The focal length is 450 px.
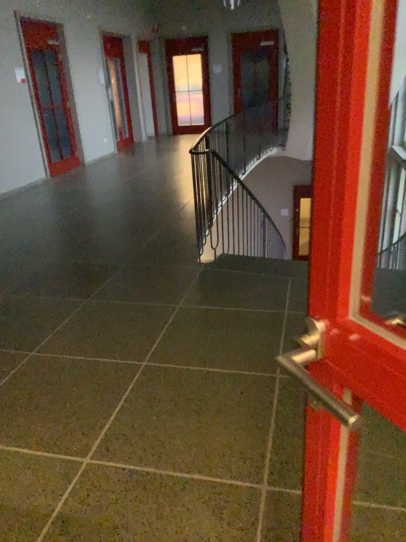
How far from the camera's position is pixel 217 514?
5.10 feet

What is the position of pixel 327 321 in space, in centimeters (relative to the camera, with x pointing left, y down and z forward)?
(-17, 8, 61)

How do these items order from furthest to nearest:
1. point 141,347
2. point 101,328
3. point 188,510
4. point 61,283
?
point 61,283 > point 101,328 > point 141,347 > point 188,510

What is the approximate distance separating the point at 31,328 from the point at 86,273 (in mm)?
878

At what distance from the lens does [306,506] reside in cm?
79

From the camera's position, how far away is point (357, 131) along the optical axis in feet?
1.63

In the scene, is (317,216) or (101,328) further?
(101,328)

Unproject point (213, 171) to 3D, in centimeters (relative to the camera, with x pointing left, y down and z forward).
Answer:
(-10, -77, 369)

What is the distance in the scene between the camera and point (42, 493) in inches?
66.0

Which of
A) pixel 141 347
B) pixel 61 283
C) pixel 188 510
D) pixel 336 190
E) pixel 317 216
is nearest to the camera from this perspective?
pixel 336 190

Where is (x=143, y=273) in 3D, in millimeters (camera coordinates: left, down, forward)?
(469, 65, 3594)

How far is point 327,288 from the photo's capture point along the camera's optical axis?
603 mm

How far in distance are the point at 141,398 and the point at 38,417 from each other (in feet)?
1.58

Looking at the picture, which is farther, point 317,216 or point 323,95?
point 317,216

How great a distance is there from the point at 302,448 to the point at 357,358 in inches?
38.6

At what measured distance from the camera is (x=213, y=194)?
3602mm

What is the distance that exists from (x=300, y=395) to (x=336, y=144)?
171 cm

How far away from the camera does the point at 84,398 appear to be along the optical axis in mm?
2180

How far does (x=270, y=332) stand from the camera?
266cm

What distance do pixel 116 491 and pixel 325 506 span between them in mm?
1149

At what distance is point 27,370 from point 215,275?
5.13 ft

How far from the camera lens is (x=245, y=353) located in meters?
2.46

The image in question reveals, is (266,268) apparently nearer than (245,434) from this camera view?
No
